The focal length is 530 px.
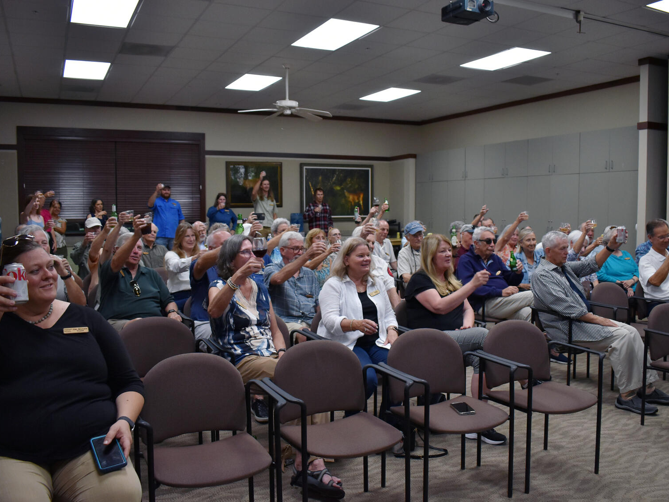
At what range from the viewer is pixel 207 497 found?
267cm

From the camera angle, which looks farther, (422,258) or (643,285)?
(643,285)

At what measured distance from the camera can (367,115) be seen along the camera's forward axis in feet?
39.8

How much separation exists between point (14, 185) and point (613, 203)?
10.4 metres

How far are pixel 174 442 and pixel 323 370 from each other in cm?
128

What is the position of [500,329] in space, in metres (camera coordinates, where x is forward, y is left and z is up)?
(3.11, -0.96, -0.45)

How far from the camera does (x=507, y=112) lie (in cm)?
1078

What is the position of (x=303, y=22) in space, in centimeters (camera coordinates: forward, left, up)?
(602, 35, 259)

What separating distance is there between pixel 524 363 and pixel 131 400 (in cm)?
219

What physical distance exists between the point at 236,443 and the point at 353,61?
6.38m

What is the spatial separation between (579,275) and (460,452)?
6.55 ft

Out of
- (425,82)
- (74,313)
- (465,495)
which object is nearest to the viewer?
(74,313)

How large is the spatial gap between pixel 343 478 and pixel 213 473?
100cm

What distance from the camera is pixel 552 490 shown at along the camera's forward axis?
277cm

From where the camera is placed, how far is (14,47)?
262 inches

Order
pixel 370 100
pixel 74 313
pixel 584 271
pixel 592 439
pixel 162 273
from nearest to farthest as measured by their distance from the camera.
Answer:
pixel 74 313, pixel 592 439, pixel 584 271, pixel 162 273, pixel 370 100

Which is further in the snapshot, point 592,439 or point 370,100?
point 370,100

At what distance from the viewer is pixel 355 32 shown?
20.9ft

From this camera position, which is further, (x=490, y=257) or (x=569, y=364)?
(x=490, y=257)

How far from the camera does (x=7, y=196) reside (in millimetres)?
9617

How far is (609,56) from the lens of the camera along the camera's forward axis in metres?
7.41

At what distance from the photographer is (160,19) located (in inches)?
229

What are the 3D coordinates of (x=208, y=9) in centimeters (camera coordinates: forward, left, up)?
(556, 131, 252)
